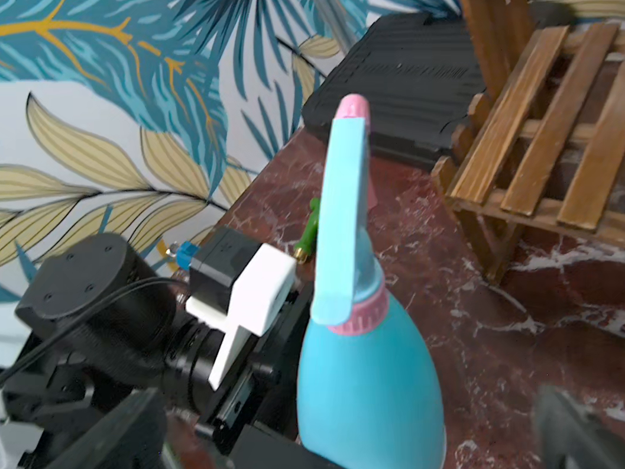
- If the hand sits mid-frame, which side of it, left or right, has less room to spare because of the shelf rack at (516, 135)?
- Right
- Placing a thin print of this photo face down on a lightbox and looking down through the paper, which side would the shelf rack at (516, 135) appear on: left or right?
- Left
